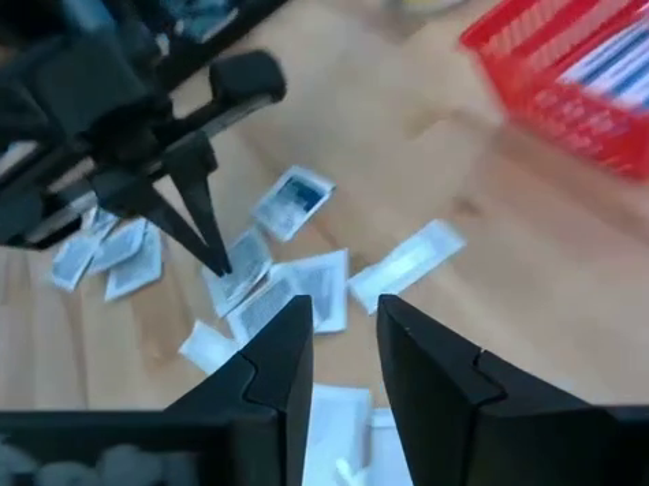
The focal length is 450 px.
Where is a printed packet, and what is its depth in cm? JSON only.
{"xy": [243, 288], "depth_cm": 27.8}
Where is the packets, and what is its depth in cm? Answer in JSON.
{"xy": [328, 292], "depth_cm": 24.7}
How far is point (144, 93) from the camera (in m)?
0.22
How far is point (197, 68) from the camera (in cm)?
49.3
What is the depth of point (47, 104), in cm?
20.5
